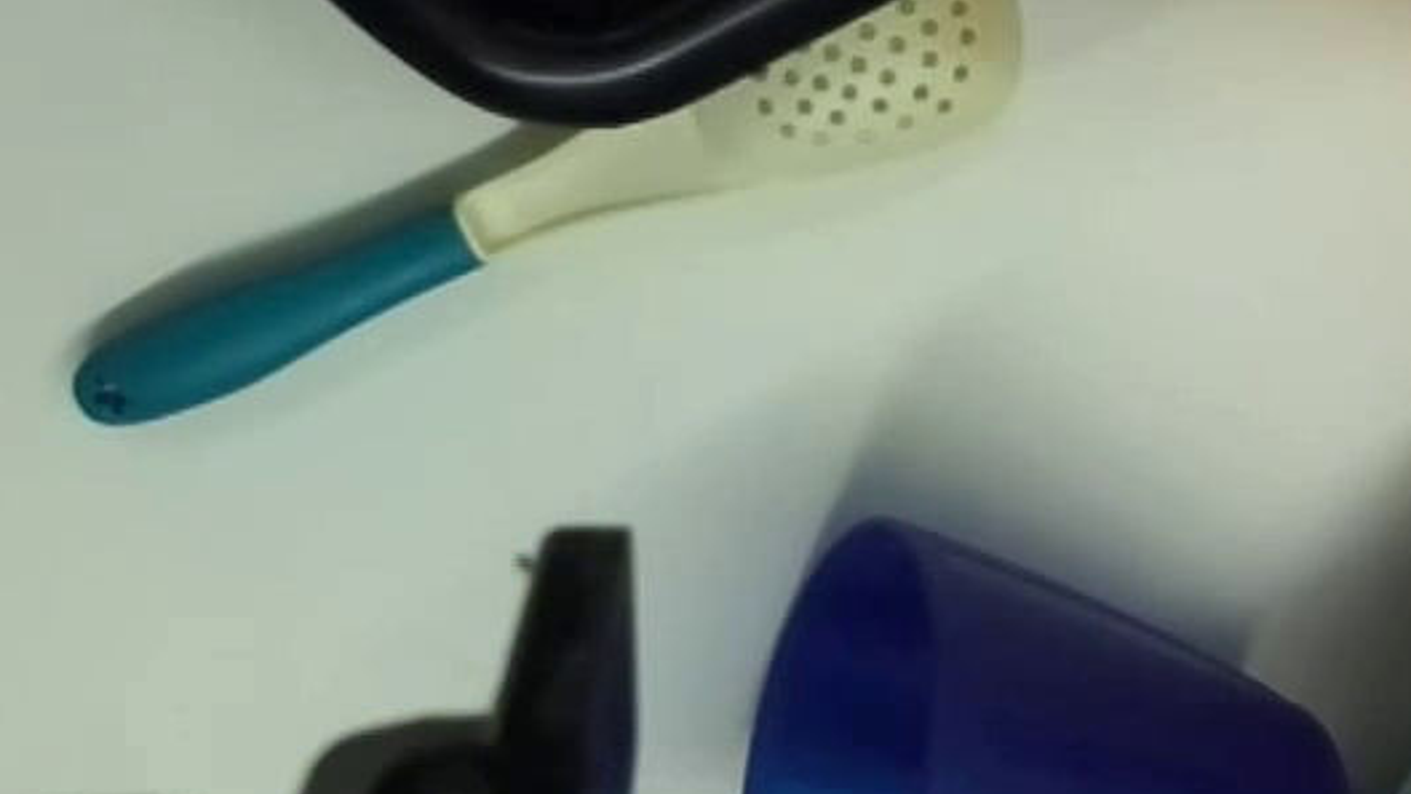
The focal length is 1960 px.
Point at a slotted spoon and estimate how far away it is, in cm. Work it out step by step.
Location: (904, 76)
Edges: (105, 423), (1020, 27)
Span in the image = √((1020 - 105)² + (423 - 27)²) = 997 px
Physical span ≈ 15.9 cm
Depth = focal length · physical span / span in the image = 1960 · 15.9 / 997 = 31.3 cm
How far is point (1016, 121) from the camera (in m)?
0.309
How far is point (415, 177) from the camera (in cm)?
31.3
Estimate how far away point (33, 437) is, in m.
0.330
